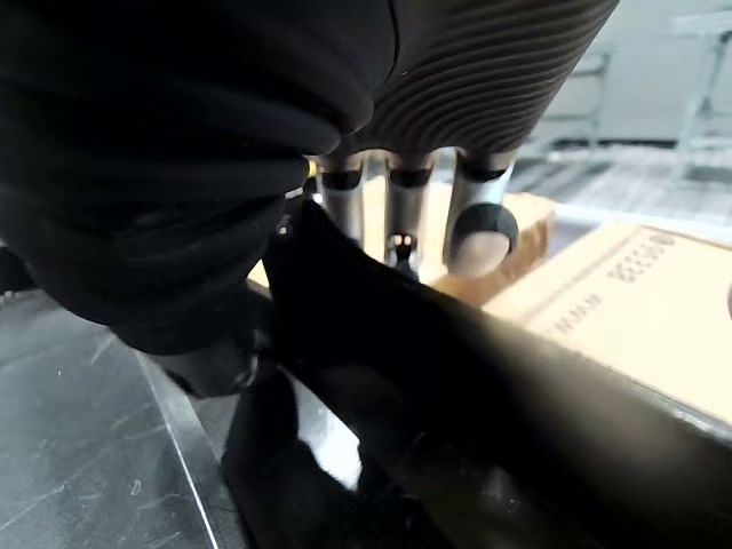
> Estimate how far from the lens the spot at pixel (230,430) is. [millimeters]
Approx. 129 millimetres
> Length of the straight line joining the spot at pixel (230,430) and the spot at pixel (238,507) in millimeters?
Approx. 27 millimetres
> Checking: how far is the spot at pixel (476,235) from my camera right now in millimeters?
Approx. 110 millimetres
